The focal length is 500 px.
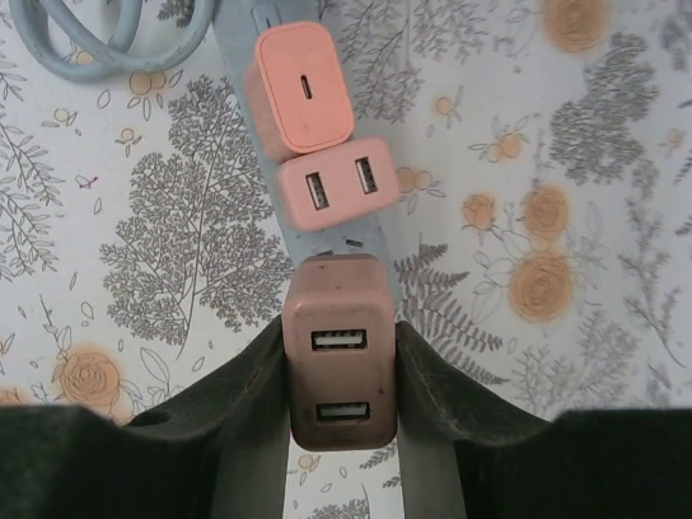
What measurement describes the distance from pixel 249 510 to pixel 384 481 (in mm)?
224

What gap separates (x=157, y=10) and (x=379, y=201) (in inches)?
5.66

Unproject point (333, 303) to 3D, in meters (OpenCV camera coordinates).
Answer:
(-0.003, 0.010, 0.115)

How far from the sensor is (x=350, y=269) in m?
0.13

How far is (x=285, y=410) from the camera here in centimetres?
10.4

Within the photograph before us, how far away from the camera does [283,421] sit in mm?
101

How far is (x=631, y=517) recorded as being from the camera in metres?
0.03

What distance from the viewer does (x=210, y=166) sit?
238 mm

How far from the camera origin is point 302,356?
11.6 cm

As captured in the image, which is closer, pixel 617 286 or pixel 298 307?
pixel 298 307

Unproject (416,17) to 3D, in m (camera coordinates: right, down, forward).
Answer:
(0.035, -0.121, 0.249)

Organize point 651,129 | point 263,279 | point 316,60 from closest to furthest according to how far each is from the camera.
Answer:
point 316,60
point 263,279
point 651,129

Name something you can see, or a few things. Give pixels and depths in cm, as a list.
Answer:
- socket strip [251, 1]: 20.8 cm
- brown plug [339, 382]: 11.7 cm

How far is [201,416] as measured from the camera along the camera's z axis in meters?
0.08

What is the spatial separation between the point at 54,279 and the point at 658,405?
34.4 cm

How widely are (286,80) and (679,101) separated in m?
0.24

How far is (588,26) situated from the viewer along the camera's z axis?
0.27m

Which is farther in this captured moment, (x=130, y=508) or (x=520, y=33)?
(x=520, y=33)
